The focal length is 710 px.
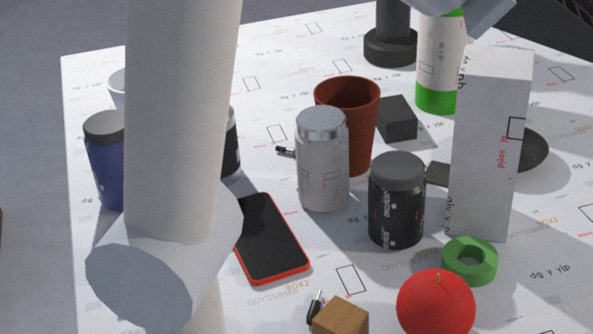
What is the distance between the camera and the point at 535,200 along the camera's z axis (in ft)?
2.792

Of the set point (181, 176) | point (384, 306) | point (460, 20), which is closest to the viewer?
point (181, 176)

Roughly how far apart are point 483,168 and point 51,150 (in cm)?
225.4

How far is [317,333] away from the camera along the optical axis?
0.675m

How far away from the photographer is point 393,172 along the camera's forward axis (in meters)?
0.745

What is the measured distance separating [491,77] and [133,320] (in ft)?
1.298

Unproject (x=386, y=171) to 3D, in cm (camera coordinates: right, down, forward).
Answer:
(9.5, 0.5, 74.8)

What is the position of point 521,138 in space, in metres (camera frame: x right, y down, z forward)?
(0.224, -0.029, 0.711)

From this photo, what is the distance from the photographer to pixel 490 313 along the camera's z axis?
0.715 meters

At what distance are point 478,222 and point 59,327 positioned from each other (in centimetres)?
152.2

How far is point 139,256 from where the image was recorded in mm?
508

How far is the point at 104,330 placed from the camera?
2.375ft

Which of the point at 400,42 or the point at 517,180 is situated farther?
the point at 400,42

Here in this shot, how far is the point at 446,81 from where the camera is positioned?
978 millimetres

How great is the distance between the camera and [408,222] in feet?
2.511

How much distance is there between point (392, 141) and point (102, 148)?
38.1 cm
